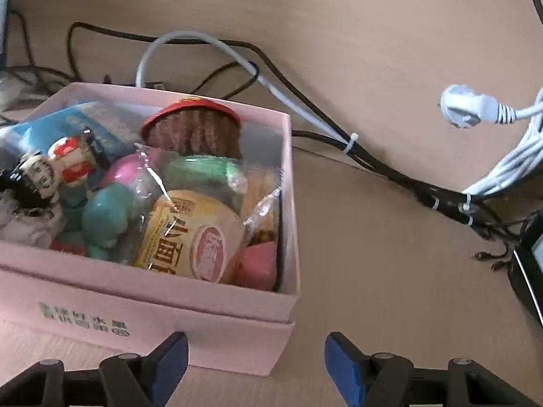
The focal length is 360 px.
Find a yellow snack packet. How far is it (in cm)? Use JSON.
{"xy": [193, 236], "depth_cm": 17.4}
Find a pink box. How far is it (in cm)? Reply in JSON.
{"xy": [239, 329], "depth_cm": 14.7}
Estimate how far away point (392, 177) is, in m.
0.355
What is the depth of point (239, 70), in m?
0.335
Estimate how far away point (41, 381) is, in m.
0.075
